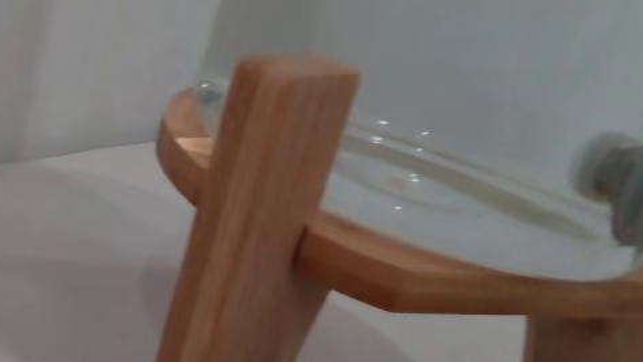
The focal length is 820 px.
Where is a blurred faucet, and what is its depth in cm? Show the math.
Location: (623, 180)
Edges: (611, 134), (611, 231)
Span in pixels = 231 − 134 = 97 px
Real span ≈ 2.4 cm
Depth = focal length × real span ÷ span in pixels = 820 × 2.4 ÷ 97 = 20.3 cm
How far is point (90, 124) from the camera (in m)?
0.478
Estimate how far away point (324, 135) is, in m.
0.187
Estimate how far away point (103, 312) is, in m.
0.326
